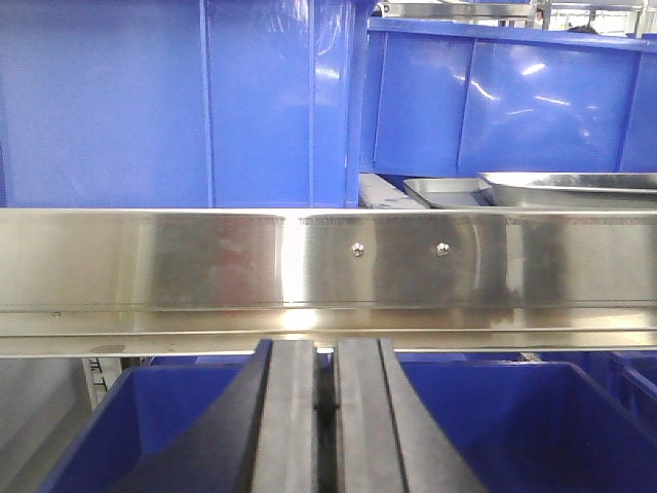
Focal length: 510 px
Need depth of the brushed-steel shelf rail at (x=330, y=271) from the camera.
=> I'd estimate 13.1 in.
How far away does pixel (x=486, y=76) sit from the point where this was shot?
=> Close to 23.3 in.
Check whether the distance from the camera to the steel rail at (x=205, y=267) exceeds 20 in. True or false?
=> false
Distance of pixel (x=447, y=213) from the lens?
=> Roughly 12.8 in from the viewpoint.
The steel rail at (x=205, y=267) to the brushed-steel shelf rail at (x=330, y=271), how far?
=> My estimate is 3.1 in.
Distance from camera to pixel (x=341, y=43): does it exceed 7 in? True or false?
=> true
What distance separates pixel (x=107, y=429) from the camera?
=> It's roughly 29.4 in from the lens.
